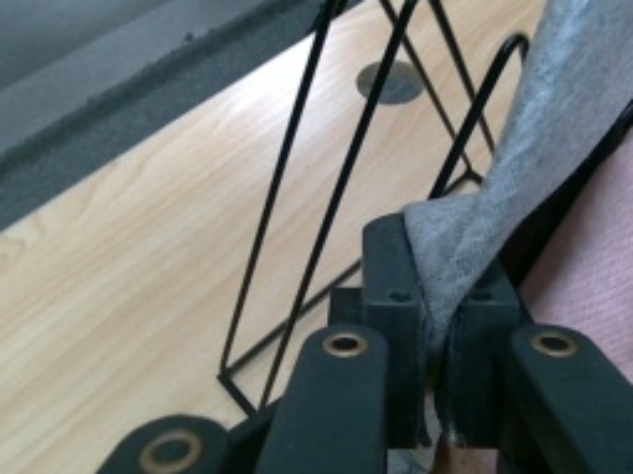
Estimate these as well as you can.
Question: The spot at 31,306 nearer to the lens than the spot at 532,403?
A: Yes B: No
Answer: B

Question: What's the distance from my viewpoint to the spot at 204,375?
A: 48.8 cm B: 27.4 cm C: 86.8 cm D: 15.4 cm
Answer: B

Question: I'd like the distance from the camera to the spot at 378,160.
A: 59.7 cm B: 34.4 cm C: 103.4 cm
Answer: B

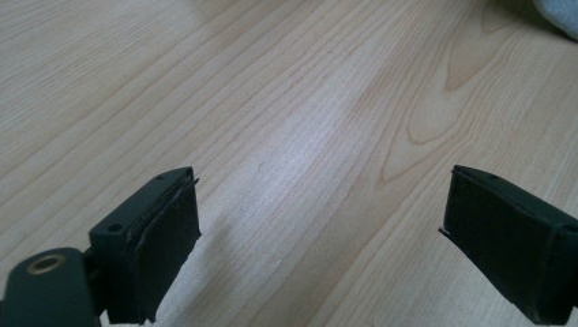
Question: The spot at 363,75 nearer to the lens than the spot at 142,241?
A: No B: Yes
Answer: A

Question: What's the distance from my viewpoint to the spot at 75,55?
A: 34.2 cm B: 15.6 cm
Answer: B

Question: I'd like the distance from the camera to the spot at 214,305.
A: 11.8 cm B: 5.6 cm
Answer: A

